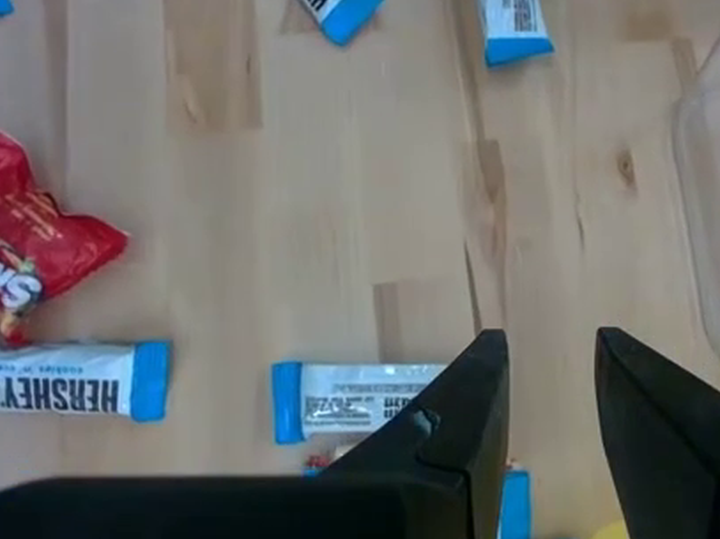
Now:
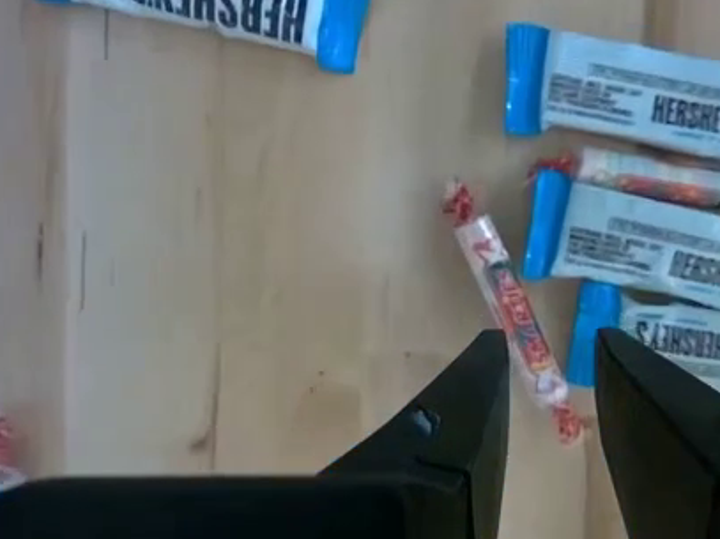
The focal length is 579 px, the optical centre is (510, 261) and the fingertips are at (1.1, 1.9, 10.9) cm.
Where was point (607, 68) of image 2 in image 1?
[345, 385]
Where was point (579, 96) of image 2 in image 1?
[328, 409]
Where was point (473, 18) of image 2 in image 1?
[250, 362]
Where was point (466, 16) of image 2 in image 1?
[245, 362]
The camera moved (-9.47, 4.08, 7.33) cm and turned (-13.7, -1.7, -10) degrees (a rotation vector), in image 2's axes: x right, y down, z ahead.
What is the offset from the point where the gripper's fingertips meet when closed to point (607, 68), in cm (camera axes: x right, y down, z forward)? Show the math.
In image 1: (345, 385)
Lens distortion: small
Without the rotation = (345, 385) rotated by (13.7, 1.7, 10) degrees = (359, 217)
Shift in x = 359 − 607 = -248 px
Pixels from centre = 359 − 510 = -151 px
Depth = (focal length × move right − pixels from centre × move ahead) / shift = (579 × (-9.47) − (-151) × 7.33) / (-248) = (-5483.13 − (-1106.83)) / (-248) = -4376.3 / (-248) = 17.6 cm
Right of the camera = (x − centre x) × depth / focal length = (607 − 510) × 17.6 / 579 = 2.9 cm
Down from the camera = (y − centre y) × depth / focal length = (68 − 261) × 17.6 / 579 = -5.9 cm
From the fingertips = (right, down, depth) − fingertips = (2.9, -5.9, 17.6) − (1.1, 1.9, 10.9) = (1.8, -7.8, 6.7) cm
Between the fingers? no
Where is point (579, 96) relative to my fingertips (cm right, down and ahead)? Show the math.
In image 1: (328, 409)
Lens distortion: small
Without the rotation = (328, 409) rotated by (13.7, 1.7, 10) degrees = (341, 237)
Shift in x = 341 − 579 = -238 px
Pixels from centre = 341 − 510 = -169 px
Depth = (focal length × move right − pixels from centre × move ahead) / shift = (579 × (-9.47) − (-169) × 7.33) / (-238) = (-5483.13 − (-1238.77)) / (-238) = -4244.36 / (-238) = 17.8 cm
Right of the camera = (x − centre x) × depth / focal length = (579 − 510) × 17.8 / 579 = 2.1 cm
Down from the camera = (y − centre y) × depth / focal length = (96 − 261) × 17.8 / 579 = -5.1 cm
From the fingertips = (right, down, depth) − fingertips = (2.1, -5.1, 17.8) − (1.1, 1.9, 10.9) = (1.0, -7.0, 6.9) cm
Between the fingers? no
